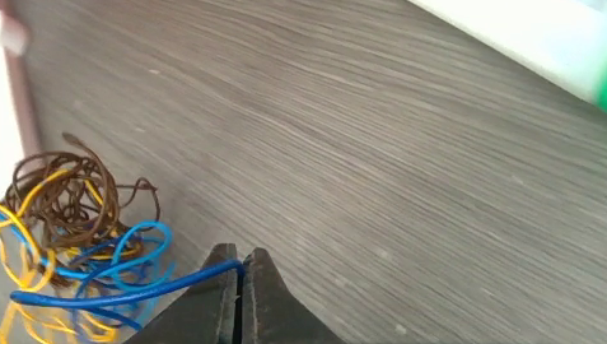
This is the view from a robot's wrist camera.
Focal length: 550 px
- Depth of pixel (481, 205) from the viewer?
- 23.9 cm
- Checking: how far is pixel (481, 205) from pixel (575, 54)?
- 6.8 cm
- Along the viewing direction, how far away is pixel (467, 94)?
- 26.4 cm
- Please tell me whether pixel (0, 283) or pixel (341, 126) is farther from the camera.
- pixel (0, 283)
- how far away is pixel (0, 283) from pixel (341, 126)
- 24.7 cm
